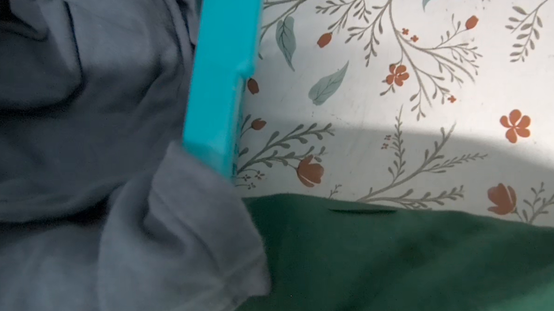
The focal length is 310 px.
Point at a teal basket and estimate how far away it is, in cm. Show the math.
Position in the image: (221, 64)
Endpoints: (192, 73), (246, 81)
Span in pixels = √((246 − 192)² + (81 − 73)²) = 55 px
Physical span ≈ 1.4 cm
Depth = focal length × physical span / span in pixels = 310 × 1.4 / 55 = 7.9 cm
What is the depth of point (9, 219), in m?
0.084
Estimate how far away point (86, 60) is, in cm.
17.0
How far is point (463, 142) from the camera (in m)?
0.175
